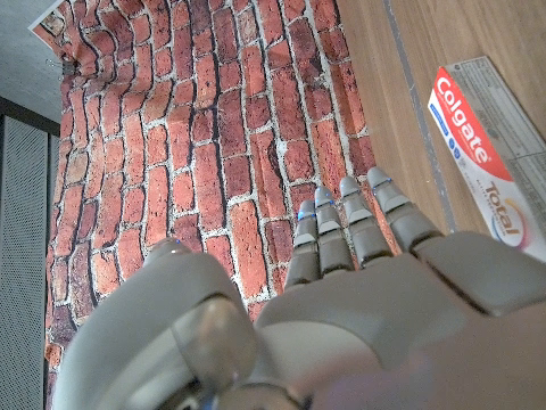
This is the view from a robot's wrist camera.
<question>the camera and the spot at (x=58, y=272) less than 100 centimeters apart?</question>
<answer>Yes</answer>
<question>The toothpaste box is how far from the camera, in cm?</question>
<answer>It's 11.3 centimeters away.</answer>
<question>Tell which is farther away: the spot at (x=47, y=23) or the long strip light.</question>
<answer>I can't find the long strip light in this picture.</answer>
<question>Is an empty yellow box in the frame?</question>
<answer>No</answer>
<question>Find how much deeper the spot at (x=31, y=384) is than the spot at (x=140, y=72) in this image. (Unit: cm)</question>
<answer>My estimate is 35.9 centimeters.</answer>
